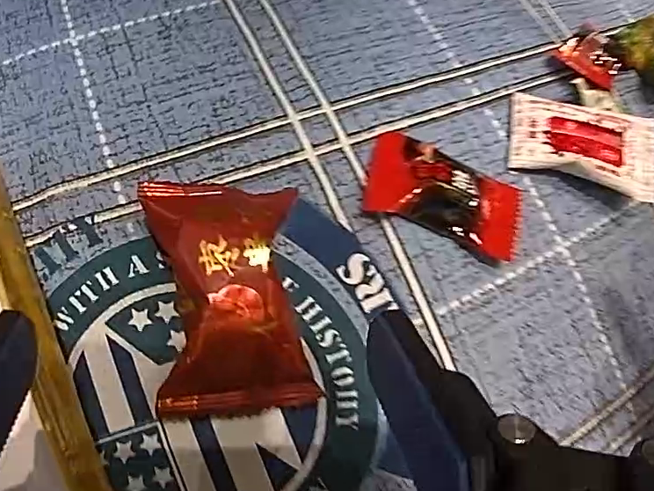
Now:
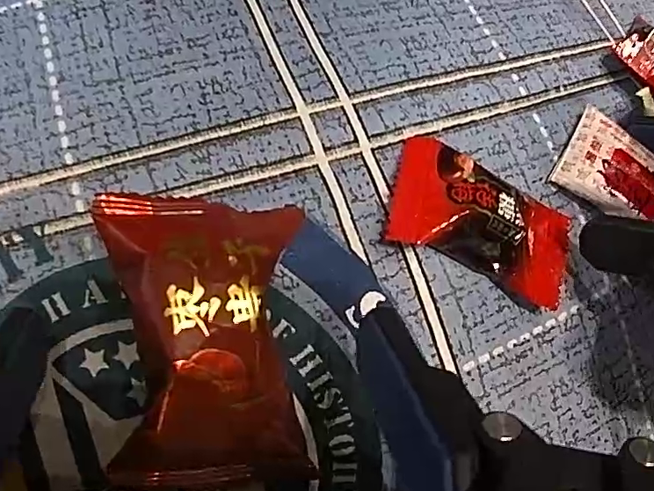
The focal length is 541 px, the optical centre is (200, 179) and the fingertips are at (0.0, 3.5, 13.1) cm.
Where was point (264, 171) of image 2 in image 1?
[265, 165]
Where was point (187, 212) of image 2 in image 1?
[210, 193]
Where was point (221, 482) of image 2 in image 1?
[246, 406]
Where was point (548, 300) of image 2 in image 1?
[506, 256]
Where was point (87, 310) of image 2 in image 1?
[132, 279]
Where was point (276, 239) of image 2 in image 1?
[278, 213]
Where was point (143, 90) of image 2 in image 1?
[166, 108]
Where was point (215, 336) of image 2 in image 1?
[237, 276]
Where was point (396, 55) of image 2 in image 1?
[368, 70]
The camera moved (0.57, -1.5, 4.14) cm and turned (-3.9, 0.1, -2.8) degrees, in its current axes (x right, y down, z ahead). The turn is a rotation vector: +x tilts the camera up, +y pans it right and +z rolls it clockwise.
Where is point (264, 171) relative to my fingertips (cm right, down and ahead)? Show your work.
Same point in image 1: (265, 165)
Lens distortion: small
Without the rotation = (265, 165) rotated by (3.9, -0.1, 2.8) degrees = (266, 131)
Parallax in y = 131 - 171 = -40 px
Pixels from centre = 131 - 179 = -48 px
Depth = (focal length · move down - pixels from centre · move ahead) / parallax = (541 · (-1.5) - (-48) · 4.14) / (-40) = (-811.5 - (-198.72)) / (-40) = -612.78 / (-40) = 15.3 cm
Right of the camera = (x - centre x) · depth / focal length = (264 - 200) · 15.3 / 541 = 1.8 cm
Down from the camera = (y - centre y) · depth / focal length = (171 - 179) · 15.3 / 541 = -0.2 cm
From the fingertips = (right, down, depth) - fingertips = (1.8, -0.2, 15.3) - (0.0, 3.5, 13.1) = (1.8, -3.7, 2.2) cm
If I closed now, would that point be between the fingertips? no
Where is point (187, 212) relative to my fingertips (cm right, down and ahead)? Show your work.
Same point in image 1: (210, 193)
Lens distortion: small
Without the rotation = (210, 193) rotated by (3.9, -0.1, 2.8) degrees = (209, 157)
Parallax in y = 157 - 212 = -55 px
Pixels from centre = 157 - 179 = -22 px
Depth = (focal length · move down - pixels from centre · move ahead) / parallax = (541 · (-1.5) - (-22) · 4.14) / (-55) = (-811.5 - (-91.08)) / (-55) = -720.42 / (-55) = 13.1 cm
Right of the camera = (x - centre x) · depth / focal length = (187 - 200) · 13.1 / 541 = -0.3 cm
Down from the camera = (y - centre y) · depth / focal length = (212 - 179) · 13.1 / 541 = 0.8 cm
From the fingertips = (right, down, depth) - fingertips = (-0.3, 0.8, 13.1) - (0.0, 3.5, 13.1) = (-0.3, -2.7, 0.0) cm
If I closed now, would that point be between the fingertips? no
